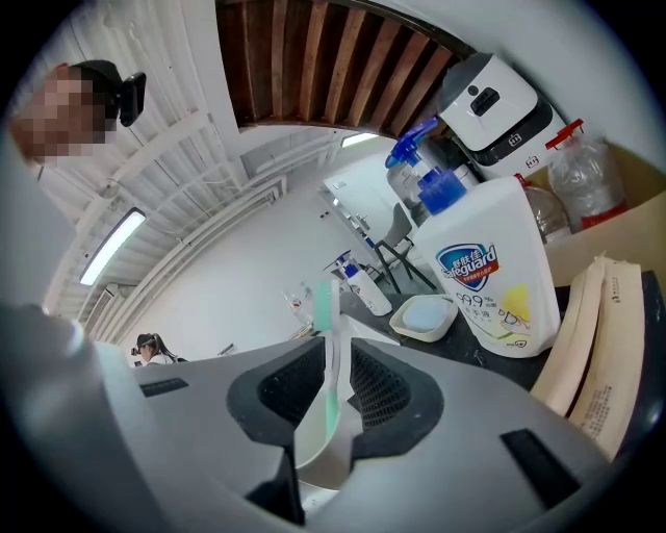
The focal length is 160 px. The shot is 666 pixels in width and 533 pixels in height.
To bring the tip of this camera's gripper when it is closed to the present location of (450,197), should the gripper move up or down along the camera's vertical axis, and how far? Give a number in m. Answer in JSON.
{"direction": "up", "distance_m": 0.095}

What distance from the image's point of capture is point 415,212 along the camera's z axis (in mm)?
1265

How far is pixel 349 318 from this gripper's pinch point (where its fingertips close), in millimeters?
478

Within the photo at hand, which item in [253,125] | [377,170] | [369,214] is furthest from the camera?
[377,170]

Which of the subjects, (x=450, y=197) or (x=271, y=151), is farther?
(x=271, y=151)

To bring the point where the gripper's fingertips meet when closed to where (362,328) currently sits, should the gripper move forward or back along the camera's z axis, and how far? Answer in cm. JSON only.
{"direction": "forward", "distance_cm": 31.9}

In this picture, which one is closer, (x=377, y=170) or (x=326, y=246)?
(x=326, y=246)

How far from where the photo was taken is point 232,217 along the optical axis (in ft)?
6.73

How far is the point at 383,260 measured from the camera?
1353mm

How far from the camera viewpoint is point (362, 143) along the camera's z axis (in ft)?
10.80

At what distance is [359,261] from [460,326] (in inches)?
97.44

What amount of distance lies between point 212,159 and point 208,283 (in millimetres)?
1764

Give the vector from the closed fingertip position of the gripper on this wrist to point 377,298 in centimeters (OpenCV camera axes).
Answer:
(10.1, 2.7, 22.7)

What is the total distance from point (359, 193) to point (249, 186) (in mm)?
1923

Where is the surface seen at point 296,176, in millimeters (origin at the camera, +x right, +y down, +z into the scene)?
(-729, -1622, 2725)

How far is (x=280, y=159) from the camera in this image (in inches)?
75.24

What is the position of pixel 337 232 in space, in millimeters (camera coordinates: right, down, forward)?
(55, -499, 2650)

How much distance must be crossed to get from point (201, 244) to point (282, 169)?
1719 millimetres

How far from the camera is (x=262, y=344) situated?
80.51 inches

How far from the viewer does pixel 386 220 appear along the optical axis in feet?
9.21

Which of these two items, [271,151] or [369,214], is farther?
[369,214]

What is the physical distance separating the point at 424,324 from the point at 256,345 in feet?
8.22

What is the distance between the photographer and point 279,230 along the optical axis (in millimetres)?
2459

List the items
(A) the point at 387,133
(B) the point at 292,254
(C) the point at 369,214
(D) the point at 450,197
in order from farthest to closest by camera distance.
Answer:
(C) the point at 369,214 > (B) the point at 292,254 > (A) the point at 387,133 > (D) the point at 450,197

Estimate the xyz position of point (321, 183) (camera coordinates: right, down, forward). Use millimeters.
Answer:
(-255, -1486, 2800)

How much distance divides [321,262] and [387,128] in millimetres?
2108

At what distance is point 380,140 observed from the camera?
3457 mm
